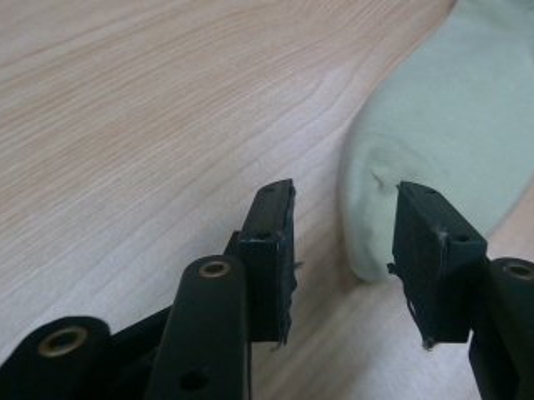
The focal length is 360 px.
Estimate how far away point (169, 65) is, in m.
0.15
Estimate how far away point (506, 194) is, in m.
0.15
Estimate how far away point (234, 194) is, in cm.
13.6
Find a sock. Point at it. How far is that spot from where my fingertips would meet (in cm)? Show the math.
Where the fingertips would meet: at (343, 224), depth ~ 11.4 cm
Sock: at (468, 114), depth ~ 16.2 cm
Forward = object depth - fingertip depth = 16.2 - 11.4 = 4.8 cm
Right of the fingertips ~ 6.0 cm
Down from the fingertips ~ -4.6 cm
Total distance = sqrt(forward**2 + right**2 + down**2) = sqrt(4.8**2 + 6.0**2 + (-4.6)**2) = 9.0 cm
